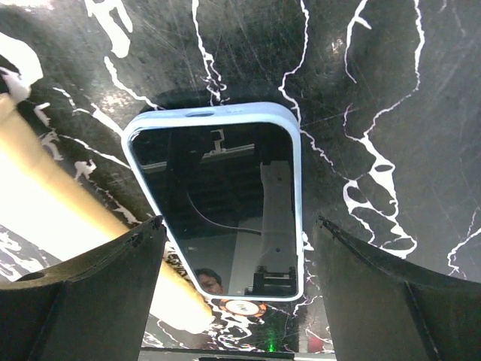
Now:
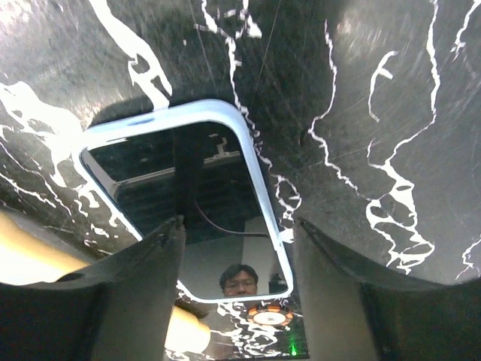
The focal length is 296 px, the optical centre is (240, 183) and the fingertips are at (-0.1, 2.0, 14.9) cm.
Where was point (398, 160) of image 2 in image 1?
[378, 133]
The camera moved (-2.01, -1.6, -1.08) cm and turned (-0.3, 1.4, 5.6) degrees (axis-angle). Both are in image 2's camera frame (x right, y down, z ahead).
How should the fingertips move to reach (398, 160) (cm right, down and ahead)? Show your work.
In image 1: (378, 133)
Lens distortion: small
Without the rotation = (378, 133) rotated by (0.3, -1.4, -5.6) degrees = (364, 119)
Disparity in y = 119 − 160 = -41 px
Pixels from centre = 119 − 183 = -64 px
Depth = (focal length × move down − pixels from centre × move ahead) ÷ disparity = (296 × (-1.6) − (-64) × (-1.08)) ÷ (-41) = (-473.6 − 69.12) ÷ (-41) = -542.72 ÷ (-41) = 13.2 cm
Right of the camera = (x − centre x) × depth ÷ focal length = (398 − 240) × 13.2 ÷ 296 = 7.0 cm
Down from the camera = (y − centre y) × depth ÷ focal length = (160 − 183) × 13.2 ÷ 296 = -1.0 cm
From the fingertips = (right, down, depth) − fingertips = (7.0, -1.0, 13.2) − (-0.1, 2.0, 14.9) = (7.1, -3.0, -1.7) cm
Between the fingers? no
